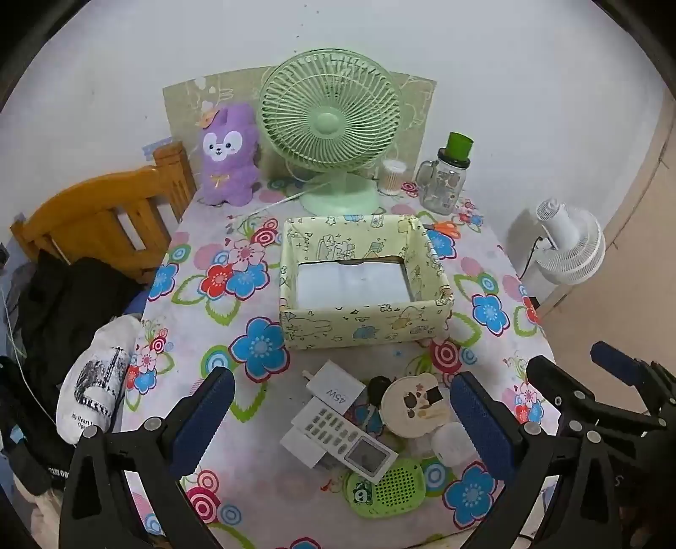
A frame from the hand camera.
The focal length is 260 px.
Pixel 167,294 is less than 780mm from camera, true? yes
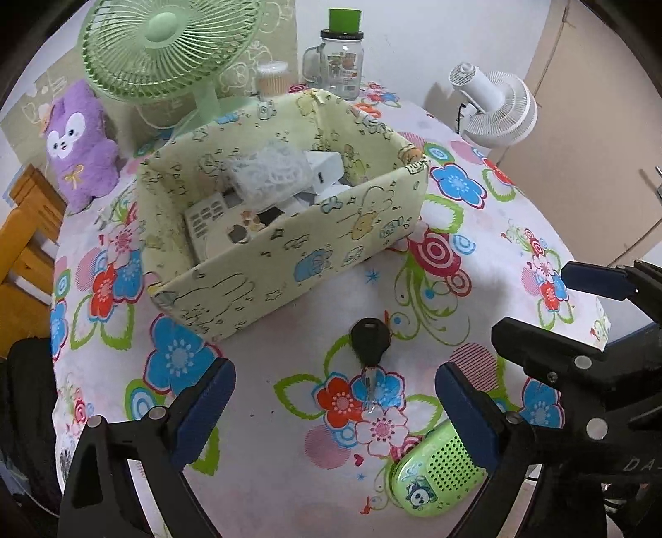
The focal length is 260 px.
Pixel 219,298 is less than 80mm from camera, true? no
